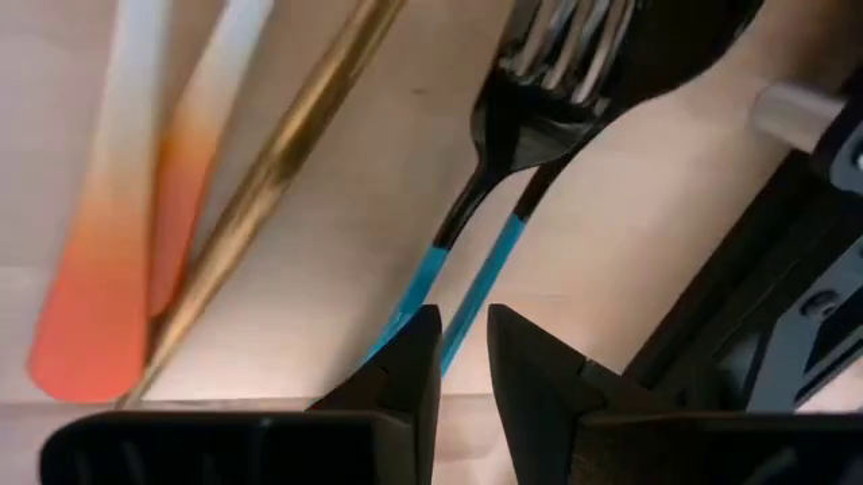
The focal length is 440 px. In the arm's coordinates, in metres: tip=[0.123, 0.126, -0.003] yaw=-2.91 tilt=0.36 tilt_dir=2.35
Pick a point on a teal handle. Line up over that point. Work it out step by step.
Teal handle: pixel (514, 228)
Going straight down, the gripper lands at: (460, 290)
Gap right in the image ≈ 0.013 m
Gap up in the image ≈ 0.020 m
Image right, in the arm's axes = (cos(yaw), sin(yaw)) = (cos(-2.91), sin(-2.91)) = (-0.973, -0.230)
Image up, in the arm's axes = (-sin(yaw), cos(yaw)) = (0.230, -0.973)
Move = gap right * image right + gap up * image up = 0.013 * (-0.973, -0.230) + 0.020 * (0.230, -0.973) = (-0.008, -0.022) m
New position = tip + move = (0.123, 0.126) + (-0.008, -0.022) = (0.115, 0.104) m
Length of the move = sqrt((-0.008)^2 + (-0.022)^2) = 0.023 m
Lined up already (within 0.02 m)? 0.023 >= 0.02, so no
